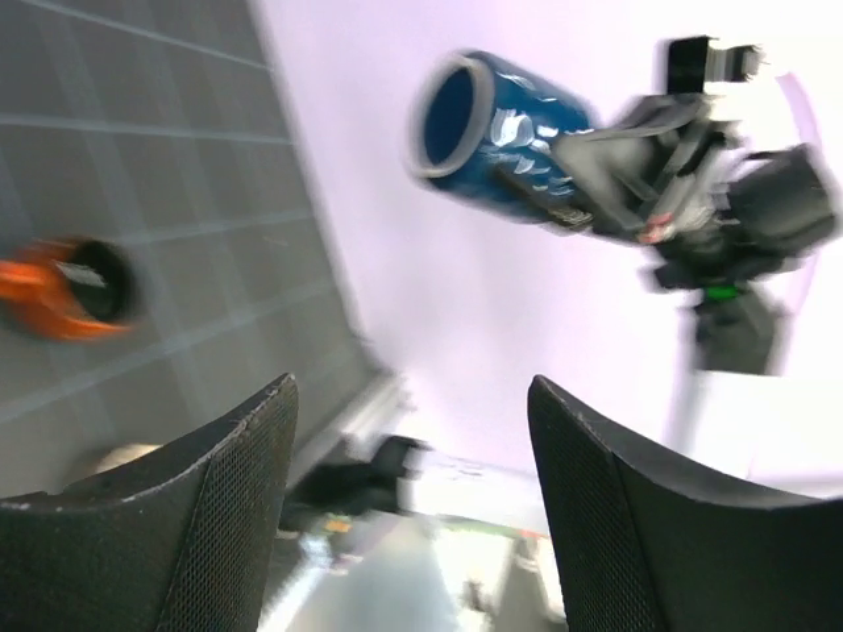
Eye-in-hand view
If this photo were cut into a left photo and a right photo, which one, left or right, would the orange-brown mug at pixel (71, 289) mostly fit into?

left

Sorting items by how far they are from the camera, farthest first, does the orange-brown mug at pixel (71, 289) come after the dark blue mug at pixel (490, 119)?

no

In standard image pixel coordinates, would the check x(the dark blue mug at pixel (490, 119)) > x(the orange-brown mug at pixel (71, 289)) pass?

yes

